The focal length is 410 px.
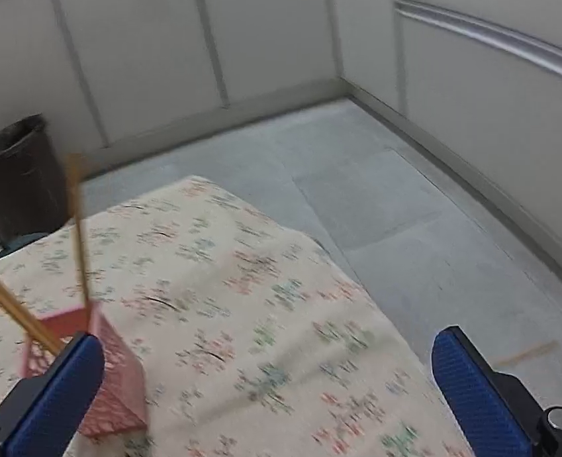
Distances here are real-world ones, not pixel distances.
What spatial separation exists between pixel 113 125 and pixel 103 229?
30.37 inches

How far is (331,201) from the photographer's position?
95.9cm

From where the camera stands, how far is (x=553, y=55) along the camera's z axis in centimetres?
48.2

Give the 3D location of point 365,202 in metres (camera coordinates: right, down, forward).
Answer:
(0.197, -0.060, 0.933)

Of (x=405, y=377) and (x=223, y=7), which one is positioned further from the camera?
(x=223, y=7)

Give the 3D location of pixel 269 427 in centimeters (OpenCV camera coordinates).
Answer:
(-0.9, 16.3, 30.6)

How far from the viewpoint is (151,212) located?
54.9 centimetres

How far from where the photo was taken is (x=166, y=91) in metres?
1.173

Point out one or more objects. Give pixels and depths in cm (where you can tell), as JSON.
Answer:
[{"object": "dark waste bin", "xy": [18, 175], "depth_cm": 90.6}, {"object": "pink mesh basket", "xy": [118, 397]}]

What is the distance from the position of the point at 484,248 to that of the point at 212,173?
2.447 feet

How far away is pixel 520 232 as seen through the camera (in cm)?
76.5

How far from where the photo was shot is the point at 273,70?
124.3 centimetres

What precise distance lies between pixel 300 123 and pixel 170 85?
431 mm

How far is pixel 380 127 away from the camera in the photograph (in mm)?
1191

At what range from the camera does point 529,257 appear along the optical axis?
27.92 inches

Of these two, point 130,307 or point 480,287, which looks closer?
point 130,307

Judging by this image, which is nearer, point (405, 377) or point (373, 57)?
point (405, 377)

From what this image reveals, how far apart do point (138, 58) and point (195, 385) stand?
1036mm
